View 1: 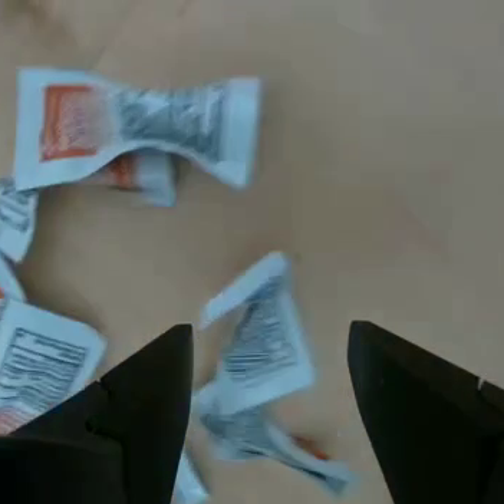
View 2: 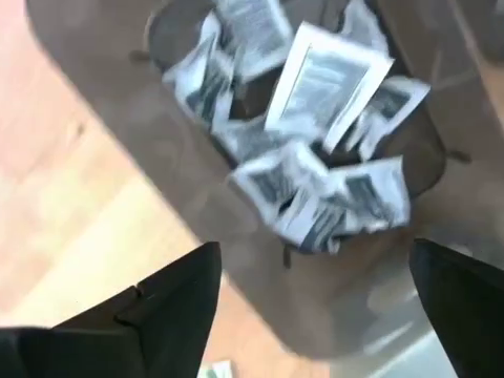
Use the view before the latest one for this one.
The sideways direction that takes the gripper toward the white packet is left.
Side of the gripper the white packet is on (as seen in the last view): right
